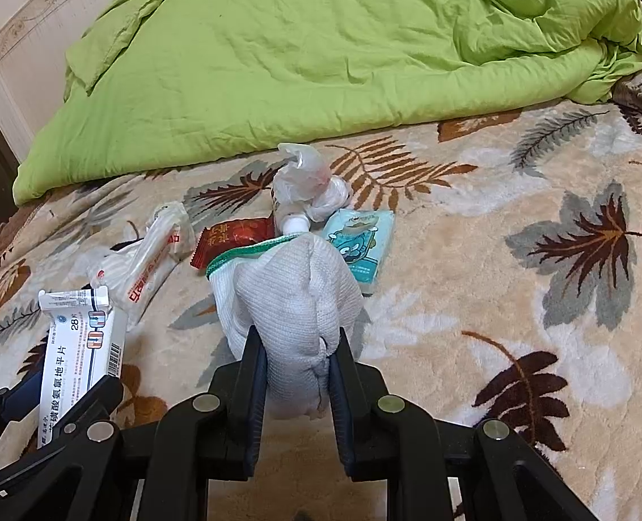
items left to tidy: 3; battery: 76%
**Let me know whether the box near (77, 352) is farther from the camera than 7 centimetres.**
yes

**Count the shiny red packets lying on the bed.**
There is one shiny red packet on the bed.

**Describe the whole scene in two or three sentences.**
A black two-jawed gripper is closed around a bundled piece of white knitted cloth above a bed with a beige, leaf-patterned cover. Several small items lie around it, including a white box, crumpled plastic bags, a red packet and a light blue packet. A bright green quilt is spread across the far side of the bed.

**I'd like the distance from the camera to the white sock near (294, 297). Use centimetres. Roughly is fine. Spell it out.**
ten centimetres

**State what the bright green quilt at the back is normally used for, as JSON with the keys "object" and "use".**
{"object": "green quilt", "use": "keeping a person warm in bed"}

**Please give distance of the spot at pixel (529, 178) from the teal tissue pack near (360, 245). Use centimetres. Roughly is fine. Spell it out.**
nineteen centimetres

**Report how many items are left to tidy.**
There are 3 items left to tidy.

